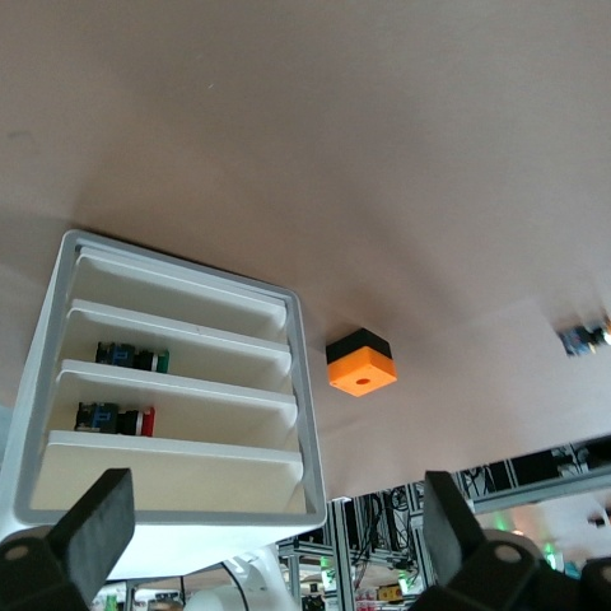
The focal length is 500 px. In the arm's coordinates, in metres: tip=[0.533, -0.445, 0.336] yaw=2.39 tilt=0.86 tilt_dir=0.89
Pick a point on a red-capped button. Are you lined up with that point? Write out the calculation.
Red-capped button: at (117, 418)
Going straight down, the gripper lands at: (253, 20)
Gap right in the image ≈ -0.179 m
Gap up in the image ≈ -0.314 m
Image right, in the arm's axes = (cos(yaw), sin(yaw)) = (cos(2.39), sin(2.39)) = (-0.731, 0.683)
Image up, in the arm's axes = (-sin(yaw), cos(yaw)) = (-0.683, -0.731)
Move = gap right × image right + gap up × image up = -0.179 × (-0.731, 0.683) + (-0.314) × (-0.683, -0.731) = (0.345, 0.107) m
New position = tip + move = (0.533, -0.445) + (0.345, 0.107) = (0.878, -0.338) m
Distance to move = √(0.345² + 0.107²) = 0.361 m
Lined up (within 0.02 m)? 0.361 ≥ 0.02, so no
